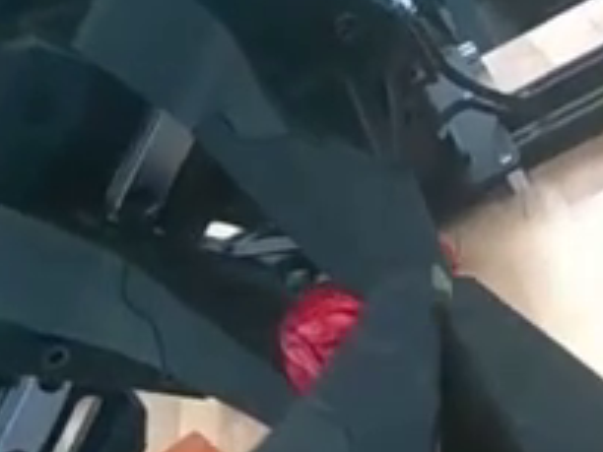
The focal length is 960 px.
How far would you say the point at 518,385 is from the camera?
0.077m

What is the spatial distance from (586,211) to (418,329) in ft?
1.710

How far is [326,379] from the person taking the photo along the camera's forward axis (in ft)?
0.253

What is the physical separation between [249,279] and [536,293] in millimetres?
405

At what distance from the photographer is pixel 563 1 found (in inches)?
96.38

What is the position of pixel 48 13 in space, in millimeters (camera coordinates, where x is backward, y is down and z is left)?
(-182, -40, 47)

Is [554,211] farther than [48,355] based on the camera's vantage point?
Yes

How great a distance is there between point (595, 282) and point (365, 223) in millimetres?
418

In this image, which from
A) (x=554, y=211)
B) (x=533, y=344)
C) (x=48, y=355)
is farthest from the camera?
(x=554, y=211)

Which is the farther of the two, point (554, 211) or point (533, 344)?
point (554, 211)

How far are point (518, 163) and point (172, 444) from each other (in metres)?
0.286

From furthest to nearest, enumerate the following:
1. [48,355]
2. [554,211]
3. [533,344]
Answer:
[554,211], [48,355], [533,344]

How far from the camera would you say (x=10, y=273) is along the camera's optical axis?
177 mm

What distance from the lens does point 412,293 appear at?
0.097m

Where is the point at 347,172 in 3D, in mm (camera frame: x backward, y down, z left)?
(-145, -8, -7)

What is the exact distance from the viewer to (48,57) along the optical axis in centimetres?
17.6

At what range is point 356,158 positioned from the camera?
147 millimetres

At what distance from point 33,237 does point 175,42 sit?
45 mm

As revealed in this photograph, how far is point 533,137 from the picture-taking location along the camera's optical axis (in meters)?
0.643

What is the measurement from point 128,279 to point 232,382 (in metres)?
0.026

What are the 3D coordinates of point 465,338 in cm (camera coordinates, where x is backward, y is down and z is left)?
(-8.8, 1.0, -1.5)

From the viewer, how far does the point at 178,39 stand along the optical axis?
0.158 m
